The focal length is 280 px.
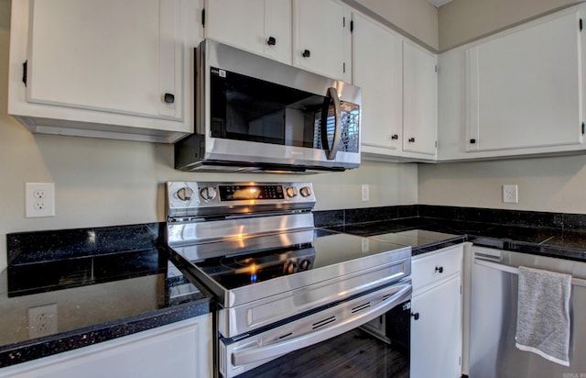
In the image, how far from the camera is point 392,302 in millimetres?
1071

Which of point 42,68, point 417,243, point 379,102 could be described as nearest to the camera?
point 42,68

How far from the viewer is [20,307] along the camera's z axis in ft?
2.11

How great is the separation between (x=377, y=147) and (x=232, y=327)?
4.06 feet

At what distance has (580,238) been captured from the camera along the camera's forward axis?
4.75 feet

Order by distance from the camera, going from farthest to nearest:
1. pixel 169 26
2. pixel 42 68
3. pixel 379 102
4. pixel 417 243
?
pixel 379 102 > pixel 417 243 > pixel 169 26 > pixel 42 68

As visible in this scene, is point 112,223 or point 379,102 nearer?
point 112,223

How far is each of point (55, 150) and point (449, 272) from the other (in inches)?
71.4

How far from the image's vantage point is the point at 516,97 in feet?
5.37

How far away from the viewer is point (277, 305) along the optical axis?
0.77 m

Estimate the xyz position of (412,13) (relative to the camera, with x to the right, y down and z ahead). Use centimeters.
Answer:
(75, -110, 178)

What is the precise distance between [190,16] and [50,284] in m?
0.96

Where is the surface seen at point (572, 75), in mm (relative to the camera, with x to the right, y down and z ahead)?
(1453, -587, 1464)

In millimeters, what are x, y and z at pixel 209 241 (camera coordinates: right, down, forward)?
(-363, 228, 1220)

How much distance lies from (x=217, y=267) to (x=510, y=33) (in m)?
2.07

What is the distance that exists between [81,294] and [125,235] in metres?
0.42

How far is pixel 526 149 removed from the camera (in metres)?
1.60

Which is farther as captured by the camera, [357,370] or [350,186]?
[350,186]

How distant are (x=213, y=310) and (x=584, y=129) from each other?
192 cm

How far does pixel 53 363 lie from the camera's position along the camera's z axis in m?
0.56

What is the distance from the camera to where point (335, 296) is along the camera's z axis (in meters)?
0.90

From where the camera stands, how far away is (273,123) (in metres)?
1.09

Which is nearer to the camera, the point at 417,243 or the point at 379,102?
the point at 417,243
